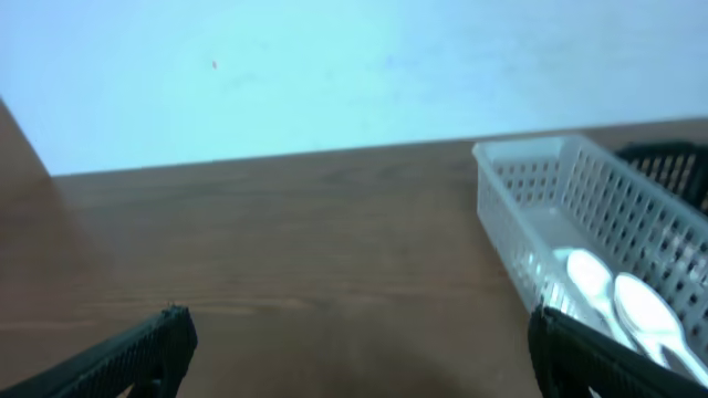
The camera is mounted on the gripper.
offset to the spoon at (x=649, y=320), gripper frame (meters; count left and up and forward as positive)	(-0.233, -0.138, 0.142)
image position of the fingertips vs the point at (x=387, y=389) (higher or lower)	higher
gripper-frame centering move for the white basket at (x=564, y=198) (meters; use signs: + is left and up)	(-0.252, -0.118)
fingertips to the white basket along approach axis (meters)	0.321
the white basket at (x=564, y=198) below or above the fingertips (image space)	above
